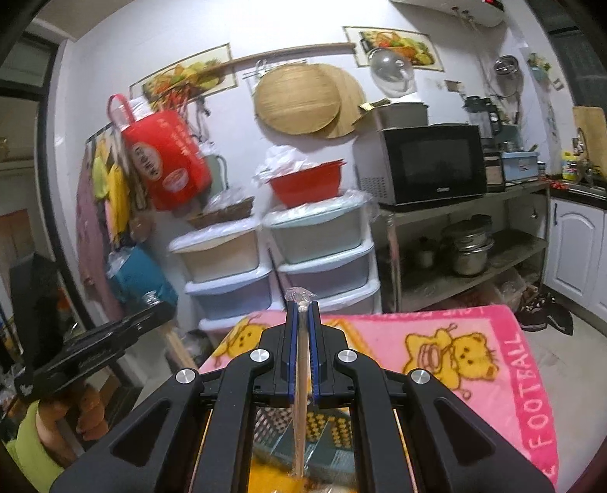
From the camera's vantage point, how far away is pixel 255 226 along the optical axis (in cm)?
75.5

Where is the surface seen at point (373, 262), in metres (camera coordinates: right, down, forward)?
(0.254, 0.057, 0.838)

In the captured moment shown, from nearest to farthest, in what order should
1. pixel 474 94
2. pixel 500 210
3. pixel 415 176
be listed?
pixel 415 176 < pixel 474 94 < pixel 500 210

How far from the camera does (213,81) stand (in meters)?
0.87

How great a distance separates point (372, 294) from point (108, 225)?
48.11 inches

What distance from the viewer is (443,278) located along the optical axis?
905 mm

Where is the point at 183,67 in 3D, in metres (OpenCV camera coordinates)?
(-0.600, -0.904, 0.824)

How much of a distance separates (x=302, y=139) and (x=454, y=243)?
80.2 cm

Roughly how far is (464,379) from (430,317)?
0.22 metres

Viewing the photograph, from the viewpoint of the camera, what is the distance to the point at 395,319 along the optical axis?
1.844 feet

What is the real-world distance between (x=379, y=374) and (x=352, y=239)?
730 mm

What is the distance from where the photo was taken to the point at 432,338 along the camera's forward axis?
1.495 ft

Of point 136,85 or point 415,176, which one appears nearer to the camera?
point 415,176

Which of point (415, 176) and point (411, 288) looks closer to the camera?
point (415, 176)

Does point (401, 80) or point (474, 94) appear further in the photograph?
point (474, 94)

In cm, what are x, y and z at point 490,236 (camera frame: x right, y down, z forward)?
(84.1, -4.9, 82.4)

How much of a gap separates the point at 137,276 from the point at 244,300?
51.8cm

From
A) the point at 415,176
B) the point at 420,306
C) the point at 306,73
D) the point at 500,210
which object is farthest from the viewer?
the point at 500,210

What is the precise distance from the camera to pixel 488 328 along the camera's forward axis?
1.330 ft

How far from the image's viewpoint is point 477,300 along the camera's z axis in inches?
37.50

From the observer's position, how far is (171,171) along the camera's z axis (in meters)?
0.76

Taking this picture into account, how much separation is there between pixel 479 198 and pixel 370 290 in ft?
1.85

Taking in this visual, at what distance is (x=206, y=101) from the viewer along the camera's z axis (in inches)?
35.24
